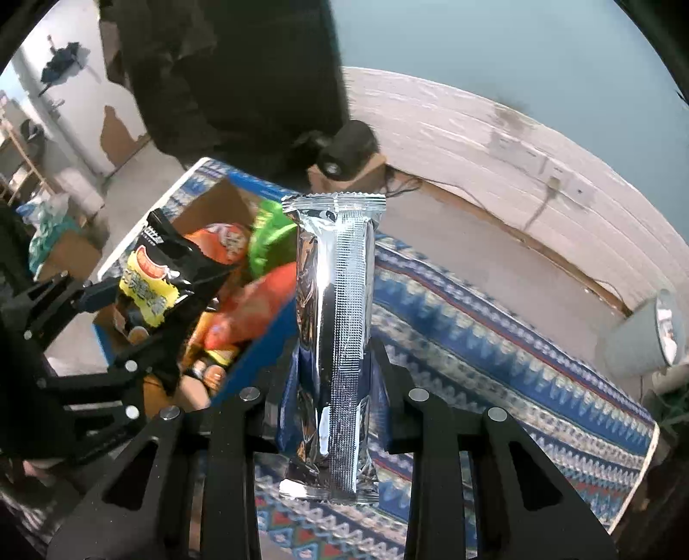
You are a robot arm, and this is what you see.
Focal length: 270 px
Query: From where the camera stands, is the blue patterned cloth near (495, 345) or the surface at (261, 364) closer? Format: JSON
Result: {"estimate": "surface at (261, 364)"}
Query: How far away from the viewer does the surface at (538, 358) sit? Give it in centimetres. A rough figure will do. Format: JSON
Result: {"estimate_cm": 25}
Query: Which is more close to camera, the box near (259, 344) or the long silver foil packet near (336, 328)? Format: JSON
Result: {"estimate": "long silver foil packet"}
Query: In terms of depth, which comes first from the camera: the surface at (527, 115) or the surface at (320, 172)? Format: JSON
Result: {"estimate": "surface at (527, 115)"}
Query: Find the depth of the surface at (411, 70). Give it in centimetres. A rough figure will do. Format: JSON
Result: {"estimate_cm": 55}
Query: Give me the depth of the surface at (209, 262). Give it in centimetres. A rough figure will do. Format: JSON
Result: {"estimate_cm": 15}
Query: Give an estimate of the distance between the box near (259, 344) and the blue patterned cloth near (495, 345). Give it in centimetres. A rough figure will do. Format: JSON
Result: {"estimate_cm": 27}
